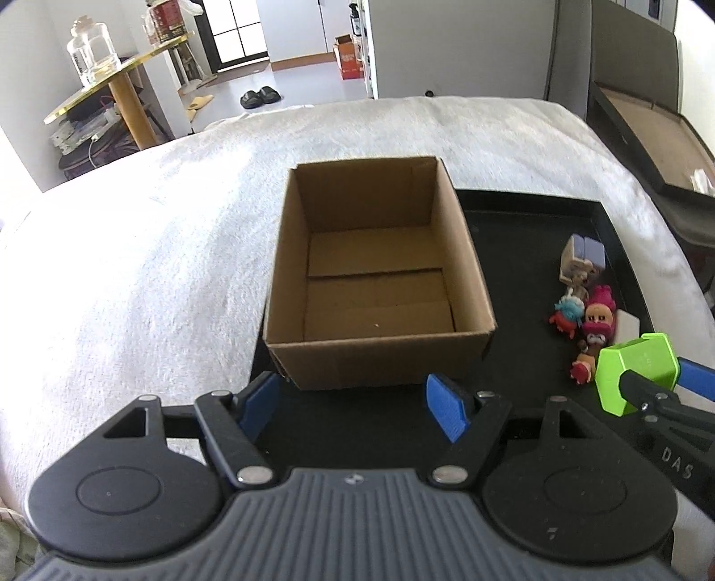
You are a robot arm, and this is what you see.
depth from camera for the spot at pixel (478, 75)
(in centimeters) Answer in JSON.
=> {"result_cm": 129}
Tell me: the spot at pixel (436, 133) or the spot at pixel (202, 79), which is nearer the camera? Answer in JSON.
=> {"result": "spot at pixel (436, 133)"}
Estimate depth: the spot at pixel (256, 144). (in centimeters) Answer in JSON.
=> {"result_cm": 58}
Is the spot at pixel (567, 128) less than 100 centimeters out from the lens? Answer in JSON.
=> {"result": true}
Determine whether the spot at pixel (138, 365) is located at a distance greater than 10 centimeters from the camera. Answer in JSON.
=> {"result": true}
